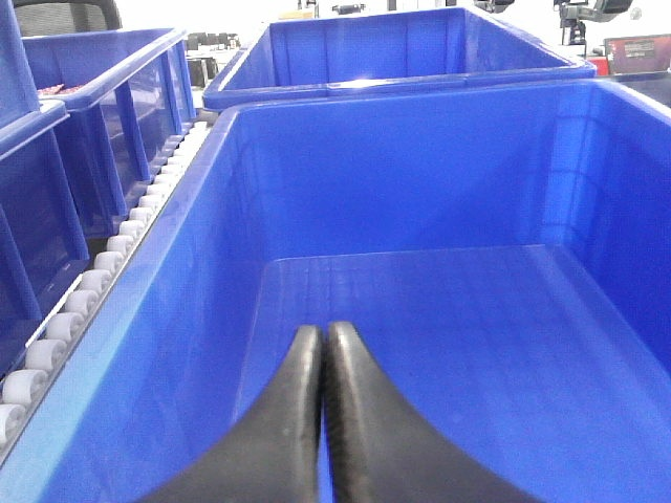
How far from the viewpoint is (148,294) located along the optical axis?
0.22 m

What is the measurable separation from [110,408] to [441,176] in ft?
1.19

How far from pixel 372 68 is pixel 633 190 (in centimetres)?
57.1

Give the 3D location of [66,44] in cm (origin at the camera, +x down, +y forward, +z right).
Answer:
(-32.9, 92.3, -45.8)

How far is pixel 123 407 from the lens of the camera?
197 mm

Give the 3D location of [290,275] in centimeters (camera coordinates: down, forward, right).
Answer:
(4.5, 50.0, -3.2)

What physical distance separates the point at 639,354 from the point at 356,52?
65.1 cm

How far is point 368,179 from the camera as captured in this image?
478 millimetres

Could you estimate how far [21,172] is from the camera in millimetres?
439

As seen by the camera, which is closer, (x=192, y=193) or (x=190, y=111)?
(x=192, y=193)

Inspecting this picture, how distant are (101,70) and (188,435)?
840 mm

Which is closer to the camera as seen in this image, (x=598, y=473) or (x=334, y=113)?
(x=598, y=473)

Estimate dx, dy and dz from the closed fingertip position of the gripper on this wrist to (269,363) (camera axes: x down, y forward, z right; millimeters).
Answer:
(74, 275, -42)

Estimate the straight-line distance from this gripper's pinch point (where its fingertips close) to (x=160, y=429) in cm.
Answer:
14.5

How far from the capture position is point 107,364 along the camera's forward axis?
186 mm

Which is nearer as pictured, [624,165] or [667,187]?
[667,187]

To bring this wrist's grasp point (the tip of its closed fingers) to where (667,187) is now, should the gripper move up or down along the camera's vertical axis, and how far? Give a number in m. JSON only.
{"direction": "up", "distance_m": 0.058}

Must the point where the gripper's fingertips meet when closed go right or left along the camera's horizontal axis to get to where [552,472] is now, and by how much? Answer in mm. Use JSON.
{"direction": "right", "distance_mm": 134}

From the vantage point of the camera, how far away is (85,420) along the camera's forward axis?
169mm

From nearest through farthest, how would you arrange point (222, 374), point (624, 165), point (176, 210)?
point (176, 210) → point (222, 374) → point (624, 165)

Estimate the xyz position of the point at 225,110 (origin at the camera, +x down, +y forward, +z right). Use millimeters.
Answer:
(-103, 448, -85)

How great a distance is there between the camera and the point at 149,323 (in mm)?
223

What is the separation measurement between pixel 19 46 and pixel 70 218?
16.6cm

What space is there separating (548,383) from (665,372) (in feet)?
0.26

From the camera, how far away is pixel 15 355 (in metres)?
0.42

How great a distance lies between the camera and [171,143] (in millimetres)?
842

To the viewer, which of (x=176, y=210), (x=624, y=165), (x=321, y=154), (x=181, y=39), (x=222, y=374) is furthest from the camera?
(x=181, y=39)
